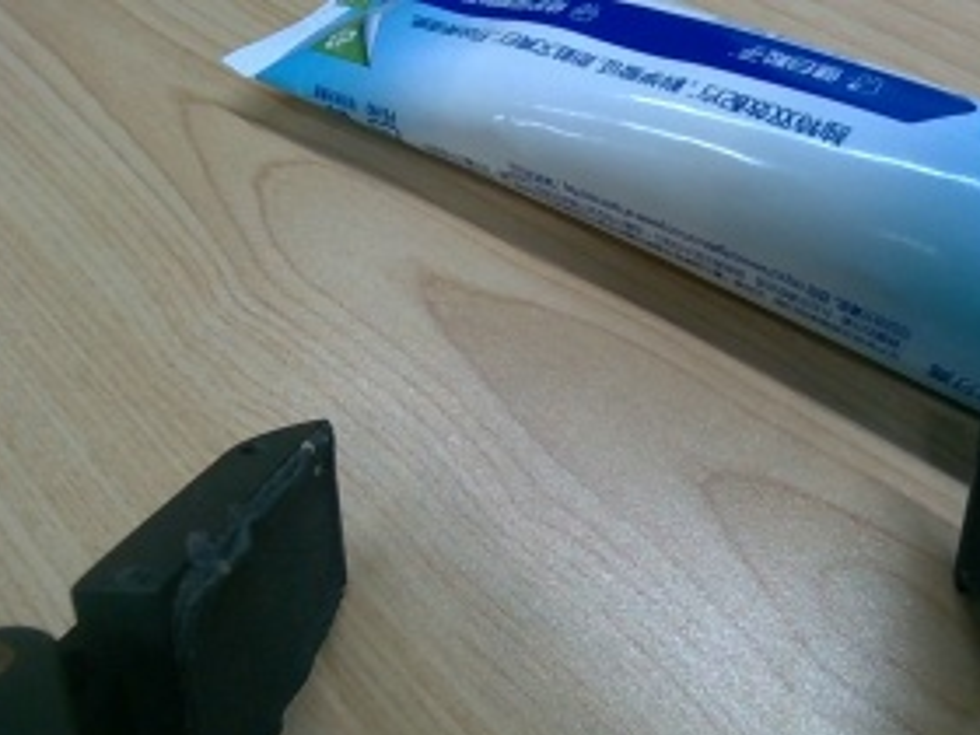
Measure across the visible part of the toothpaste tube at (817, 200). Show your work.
Physical span ≈ 3.5 cm
Endpoints: (773, 309), (871, 69)
Apparent span = √((871 − 773)² + (309 − 69)²) = 259 px
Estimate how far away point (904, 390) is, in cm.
11.7
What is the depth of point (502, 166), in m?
0.124
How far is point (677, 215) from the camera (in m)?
0.110
